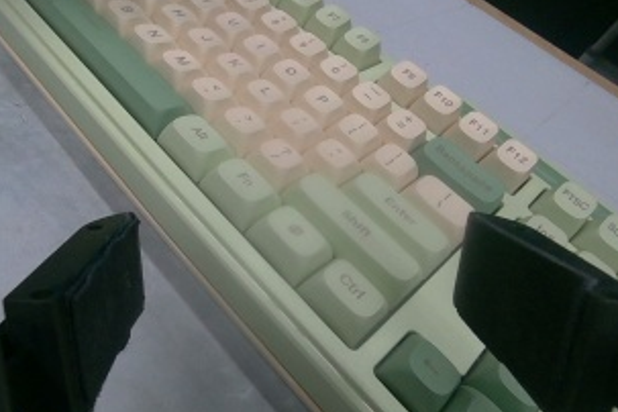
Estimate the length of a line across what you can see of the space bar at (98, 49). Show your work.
Real size ≈ 1.6 cm
Edges: (86, 62), (115, 33)
Apparent size = √((115 - 86)² + (62 - 33)²) = 41 px
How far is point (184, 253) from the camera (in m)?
0.145
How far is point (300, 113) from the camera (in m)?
0.168
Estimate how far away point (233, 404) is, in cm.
12.6
